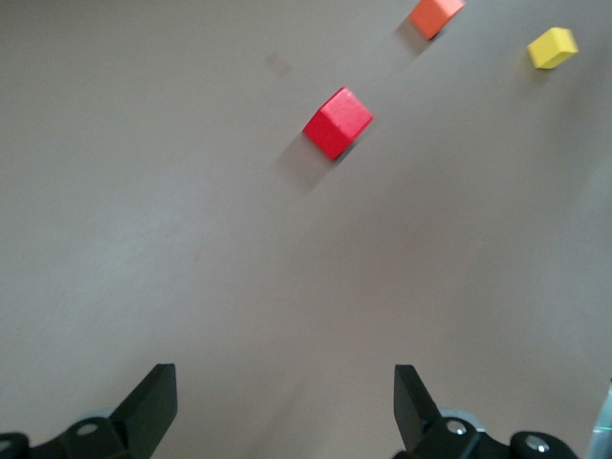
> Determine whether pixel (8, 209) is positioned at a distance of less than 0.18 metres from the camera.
no
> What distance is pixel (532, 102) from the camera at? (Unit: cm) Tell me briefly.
Pixel (532, 102) lies at roughly 65.3 centimetres from the camera.
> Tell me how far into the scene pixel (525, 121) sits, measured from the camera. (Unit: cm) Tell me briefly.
The distance from the camera to pixel (525, 121) is 62.8 centimetres.
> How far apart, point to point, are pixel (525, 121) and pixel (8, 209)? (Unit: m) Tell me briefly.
The Euclidean distance from pixel (525, 121) to pixel (8, 209) measures 0.716 metres.
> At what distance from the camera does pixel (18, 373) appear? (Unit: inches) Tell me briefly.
Looking through the camera, pixel (18, 373) is about 10.4 inches away.
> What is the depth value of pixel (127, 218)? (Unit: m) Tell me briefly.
In camera coordinates, pixel (127, 218) has a depth of 0.323 metres.
